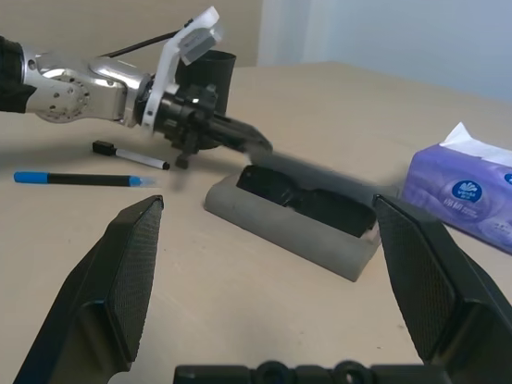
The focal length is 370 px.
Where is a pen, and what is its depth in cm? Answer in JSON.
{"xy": [22, 177], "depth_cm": 38.2}
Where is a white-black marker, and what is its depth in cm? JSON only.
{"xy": [102, 148], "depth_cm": 45.5}
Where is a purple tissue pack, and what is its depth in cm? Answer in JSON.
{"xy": [477, 185], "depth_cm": 35.1}
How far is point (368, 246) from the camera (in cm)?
30.0
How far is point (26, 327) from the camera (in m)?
0.238
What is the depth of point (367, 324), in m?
0.264
